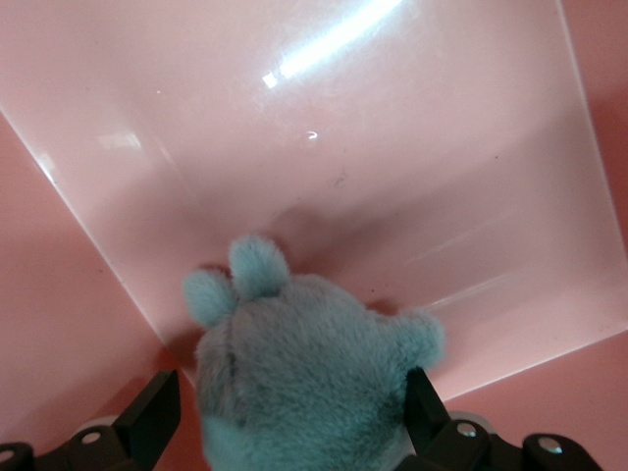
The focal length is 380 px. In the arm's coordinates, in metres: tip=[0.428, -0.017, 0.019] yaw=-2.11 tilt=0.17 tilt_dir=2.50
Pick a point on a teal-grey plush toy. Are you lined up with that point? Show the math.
Teal-grey plush toy: at (314, 383)
Spot straight below the gripper: (291, 375)
Gap right in the picture ≈ 0.011 m
Gap up in the picture ≈ 0.019 m, after correcting for the viewing angle (in raw pixels, the point is below the landing spot)
Picture right, in the arm's axes = (cos(yaw), sin(yaw)) = (cos(-2.11), sin(-2.11)) = (-0.513, -0.858)
Picture up, in the arm's axes = (-sin(yaw), cos(yaw)) = (0.858, -0.513)
Move = gap right * picture right + gap up * picture up = 0.011 * (-0.513, -0.858) + 0.019 * (0.858, -0.513) = (0.011, -0.019) m
Target = tip + move = (0.428, -0.017) + (0.011, -0.019) = (0.439, -0.036) m
Length of the move = sqrt(0.011^2 + (-0.019)^2) = 0.022 m
Lined up (within 0.02 m)? 0.022 >= 0.02, so no
